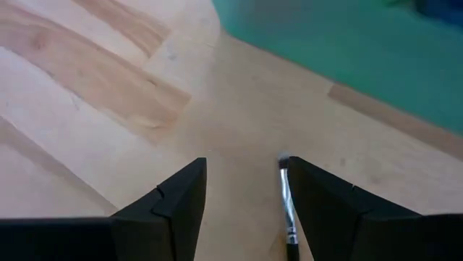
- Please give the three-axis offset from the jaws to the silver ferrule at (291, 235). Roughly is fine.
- right by 0.02 m, then down by 0.05 m, then forward by 0.01 m
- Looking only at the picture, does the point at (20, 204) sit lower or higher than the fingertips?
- lower
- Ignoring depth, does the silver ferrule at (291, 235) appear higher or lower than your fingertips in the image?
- lower
